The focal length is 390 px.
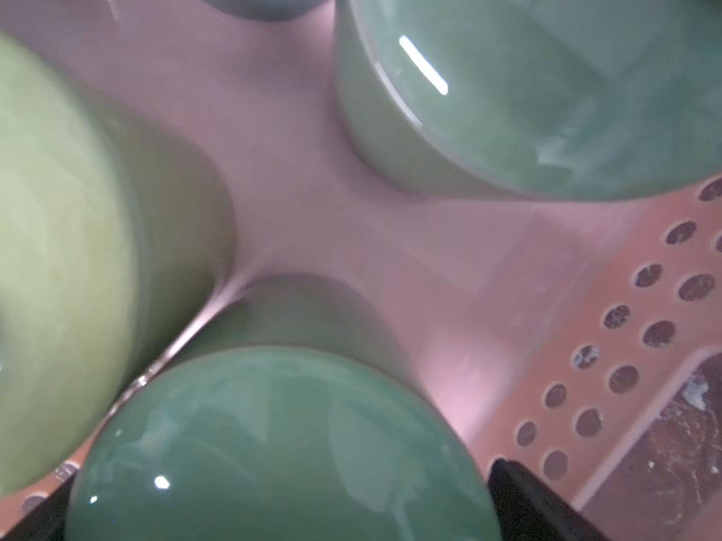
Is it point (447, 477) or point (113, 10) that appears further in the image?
point (113, 10)

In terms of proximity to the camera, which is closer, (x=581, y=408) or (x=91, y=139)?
(x=91, y=139)

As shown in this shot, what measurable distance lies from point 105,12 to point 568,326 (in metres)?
0.195

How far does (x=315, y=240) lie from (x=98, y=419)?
0.094m

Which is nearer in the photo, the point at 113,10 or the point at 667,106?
the point at 667,106

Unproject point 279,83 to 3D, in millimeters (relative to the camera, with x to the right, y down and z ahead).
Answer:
(-30, -62, 136)

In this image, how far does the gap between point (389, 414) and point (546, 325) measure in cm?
11.2

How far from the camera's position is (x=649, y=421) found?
117 millimetres

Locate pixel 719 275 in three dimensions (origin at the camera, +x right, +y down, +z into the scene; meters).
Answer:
(0.093, 0.001, 0.121)

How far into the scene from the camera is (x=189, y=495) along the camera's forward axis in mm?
60

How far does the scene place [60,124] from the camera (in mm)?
53

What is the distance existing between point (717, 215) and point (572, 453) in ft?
0.251

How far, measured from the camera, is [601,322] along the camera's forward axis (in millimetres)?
144

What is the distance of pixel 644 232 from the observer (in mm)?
150

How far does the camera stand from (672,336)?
12.2 cm

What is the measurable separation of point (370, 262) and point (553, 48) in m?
0.098

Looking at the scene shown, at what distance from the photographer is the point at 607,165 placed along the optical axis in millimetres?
65

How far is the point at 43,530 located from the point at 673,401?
8.10 inches

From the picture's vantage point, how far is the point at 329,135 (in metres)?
0.141

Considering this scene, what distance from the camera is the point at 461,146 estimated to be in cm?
6.6

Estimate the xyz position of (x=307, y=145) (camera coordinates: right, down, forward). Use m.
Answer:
(-0.020, -0.042, 0.140)
